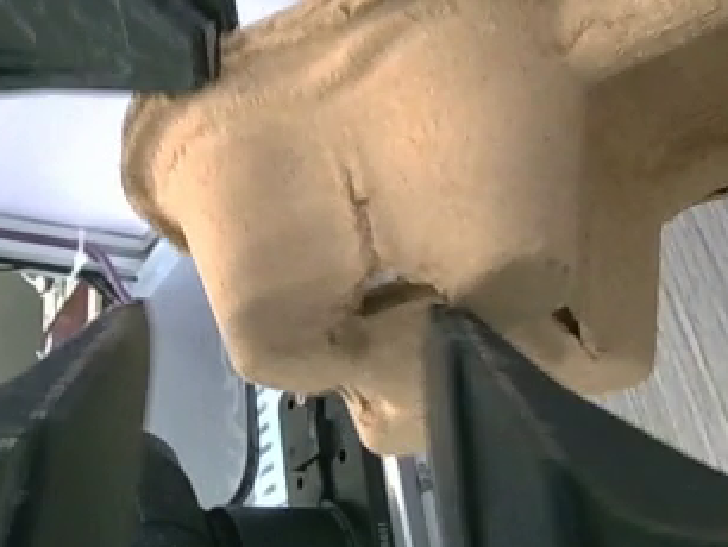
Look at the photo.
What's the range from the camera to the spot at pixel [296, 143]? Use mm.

Its depth is about 156 mm.

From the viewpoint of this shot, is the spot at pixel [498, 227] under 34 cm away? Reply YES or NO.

YES

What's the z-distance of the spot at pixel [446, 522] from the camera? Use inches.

Estimated at 5.4 in.

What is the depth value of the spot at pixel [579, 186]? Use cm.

About 14.2 cm.

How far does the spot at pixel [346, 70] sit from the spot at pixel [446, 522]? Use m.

About 0.071 m, straight-line.

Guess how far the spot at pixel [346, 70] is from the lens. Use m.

Approximately 0.149 m.

